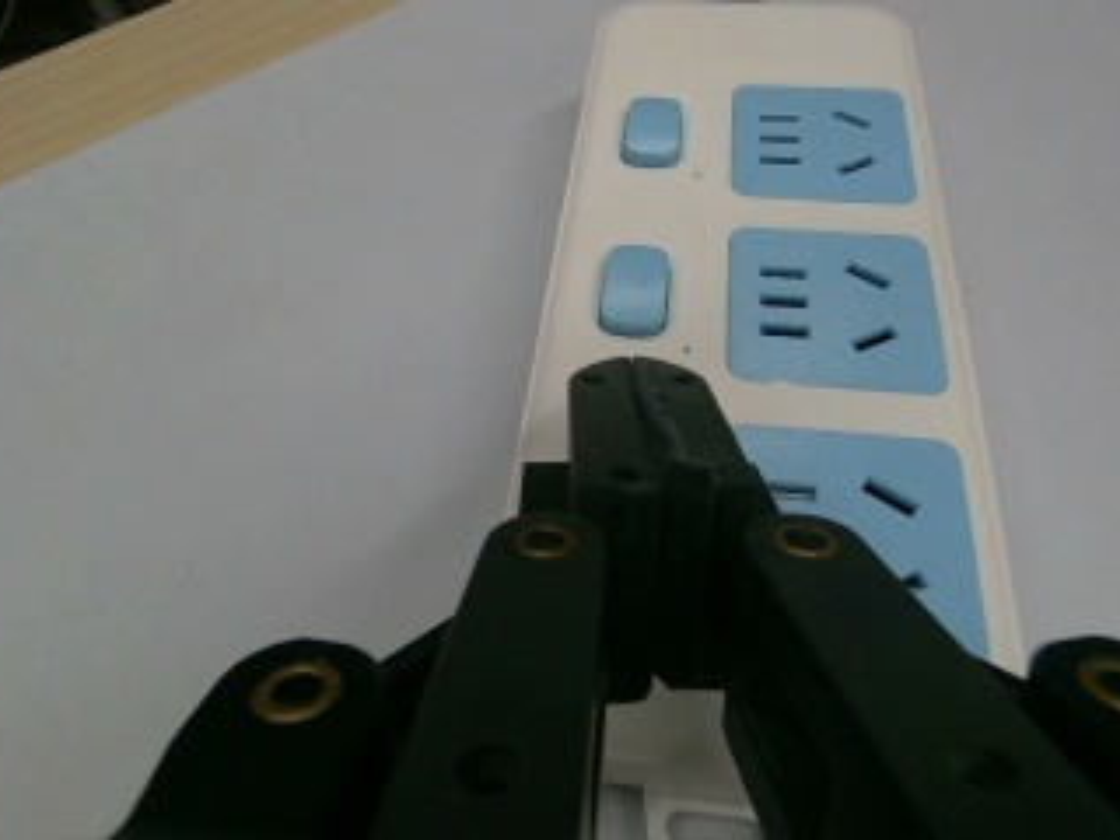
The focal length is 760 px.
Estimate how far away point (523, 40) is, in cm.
22.3
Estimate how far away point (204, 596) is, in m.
0.136
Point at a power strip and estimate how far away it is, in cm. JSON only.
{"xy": [754, 264], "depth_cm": 13.2}
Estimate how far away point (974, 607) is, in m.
0.099
